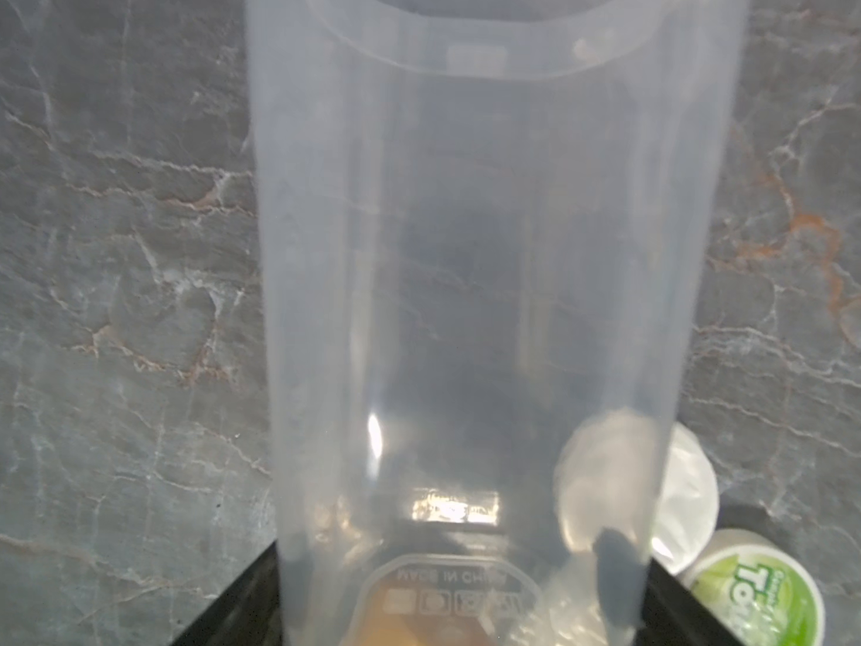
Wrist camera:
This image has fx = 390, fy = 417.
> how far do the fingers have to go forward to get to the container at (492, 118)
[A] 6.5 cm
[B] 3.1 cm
[A] 6.5 cm
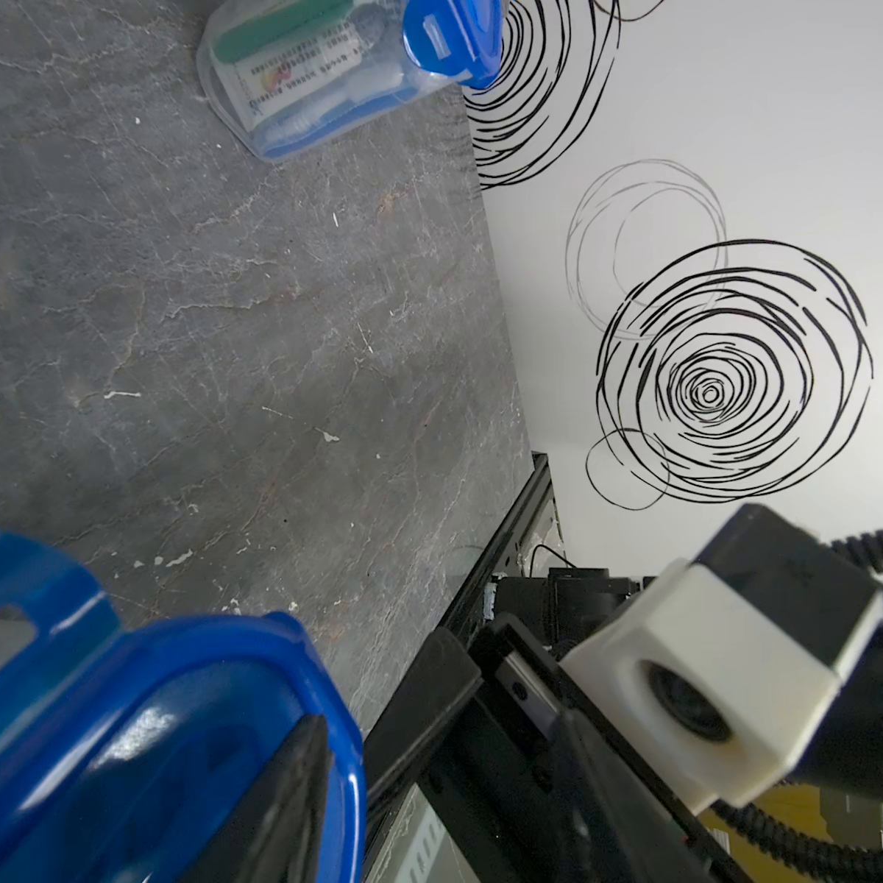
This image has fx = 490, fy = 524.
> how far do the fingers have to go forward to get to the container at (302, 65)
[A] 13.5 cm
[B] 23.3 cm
[B] 23.3 cm
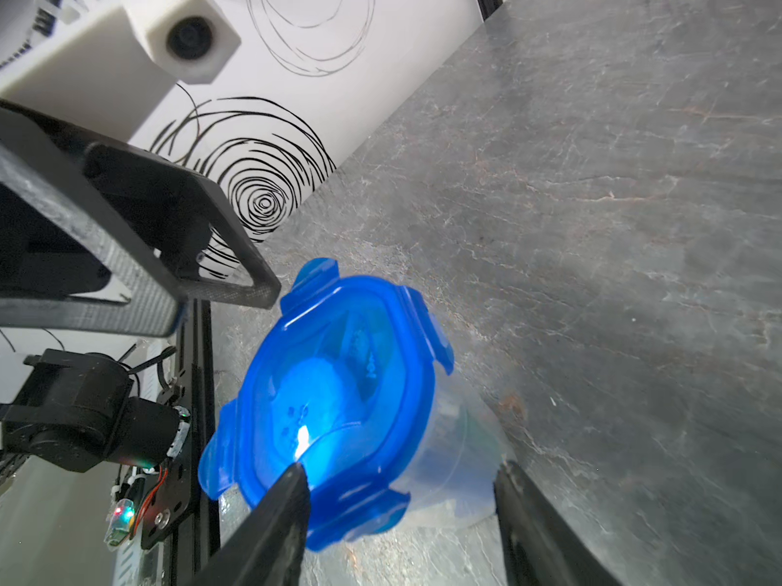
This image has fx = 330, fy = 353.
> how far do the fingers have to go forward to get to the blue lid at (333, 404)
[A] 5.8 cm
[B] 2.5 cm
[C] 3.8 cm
[B] 2.5 cm
